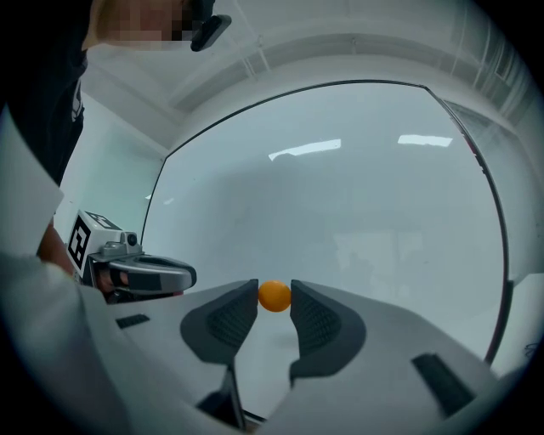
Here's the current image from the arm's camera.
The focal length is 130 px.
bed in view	No.
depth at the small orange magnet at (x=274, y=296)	10 centimetres.
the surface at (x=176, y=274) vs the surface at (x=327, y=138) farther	The surface at (x=327, y=138).
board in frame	Yes.
